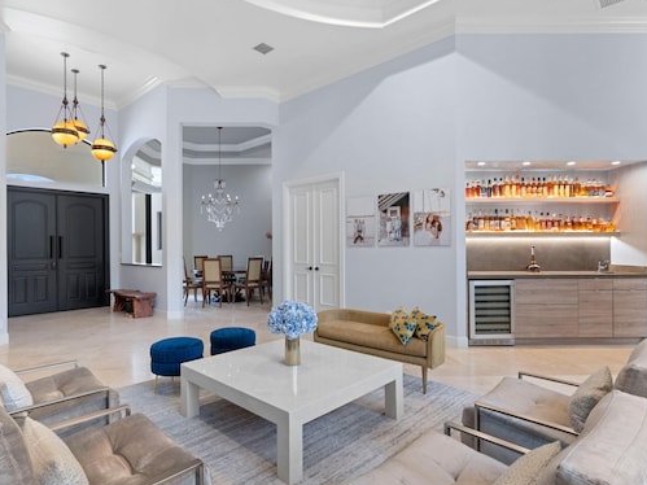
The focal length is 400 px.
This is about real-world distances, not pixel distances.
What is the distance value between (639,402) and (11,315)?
8.88m

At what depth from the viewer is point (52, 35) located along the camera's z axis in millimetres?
5270

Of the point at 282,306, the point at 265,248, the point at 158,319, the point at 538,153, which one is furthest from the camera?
the point at 265,248

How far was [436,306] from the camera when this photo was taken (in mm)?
5544

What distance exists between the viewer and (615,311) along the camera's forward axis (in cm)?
549

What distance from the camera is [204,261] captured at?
337 inches

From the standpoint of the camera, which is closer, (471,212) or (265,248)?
(471,212)

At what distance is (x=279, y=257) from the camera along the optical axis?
7.41m

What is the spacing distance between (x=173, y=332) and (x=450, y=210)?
4413 mm

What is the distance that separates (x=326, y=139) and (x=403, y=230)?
81.9 inches

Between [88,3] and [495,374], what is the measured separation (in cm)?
618

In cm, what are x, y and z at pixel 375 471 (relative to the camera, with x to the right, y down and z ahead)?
(21, 96, 174)

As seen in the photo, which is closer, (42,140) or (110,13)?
(110,13)

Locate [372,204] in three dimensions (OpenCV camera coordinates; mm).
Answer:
(722, -578, 6137)

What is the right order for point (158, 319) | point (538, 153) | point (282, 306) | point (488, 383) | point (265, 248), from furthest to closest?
1. point (265, 248)
2. point (158, 319)
3. point (538, 153)
4. point (488, 383)
5. point (282, 306)

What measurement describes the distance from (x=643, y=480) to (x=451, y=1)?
5.17m

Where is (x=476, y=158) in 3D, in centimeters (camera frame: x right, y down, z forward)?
(197, -109, 543)

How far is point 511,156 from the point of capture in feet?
17.8

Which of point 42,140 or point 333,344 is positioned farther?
point 42,140

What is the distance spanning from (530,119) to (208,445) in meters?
5.30

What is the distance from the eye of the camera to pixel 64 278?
25.3 ft

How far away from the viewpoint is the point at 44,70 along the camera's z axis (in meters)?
6.59

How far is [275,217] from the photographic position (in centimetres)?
749
